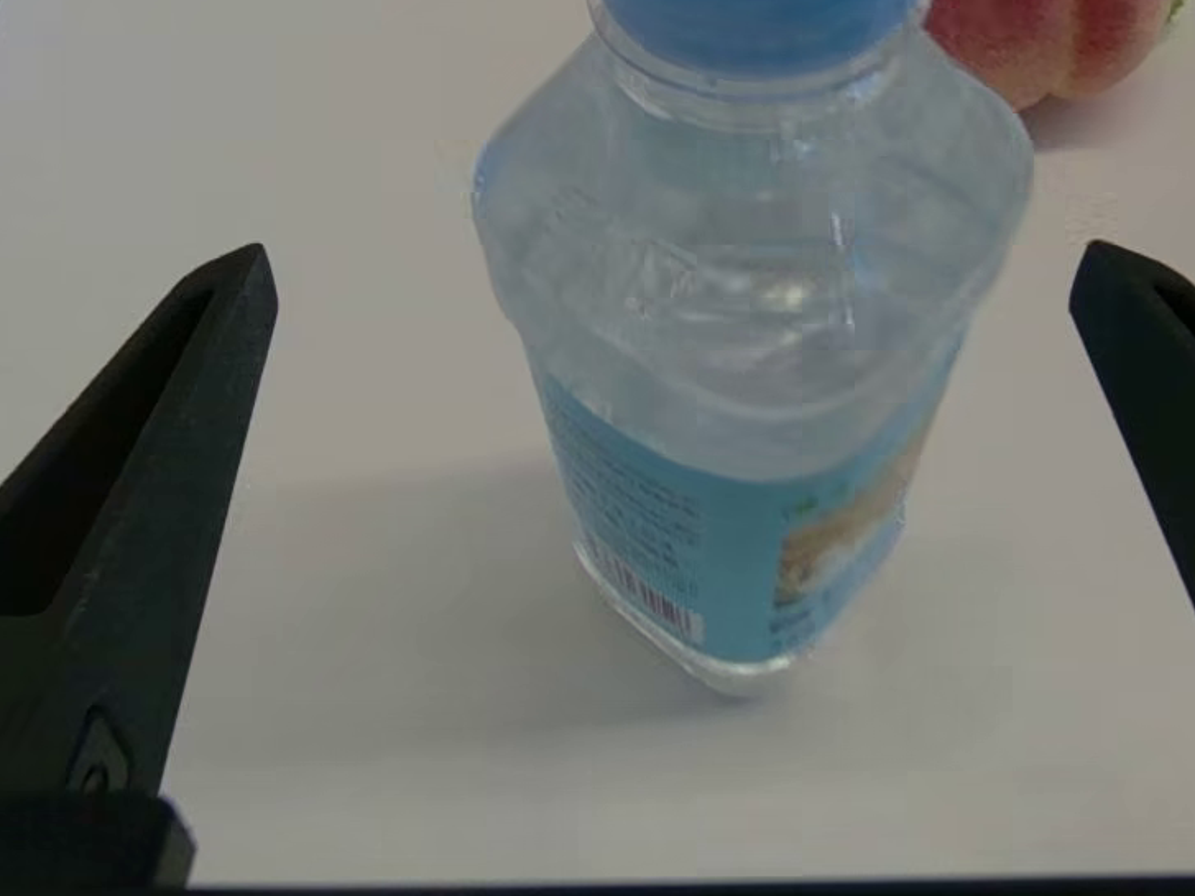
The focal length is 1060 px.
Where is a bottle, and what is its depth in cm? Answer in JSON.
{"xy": [756, 176], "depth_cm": 11.1}
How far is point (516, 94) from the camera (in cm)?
31.5
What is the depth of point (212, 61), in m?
0.333
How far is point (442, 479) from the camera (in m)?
0.248
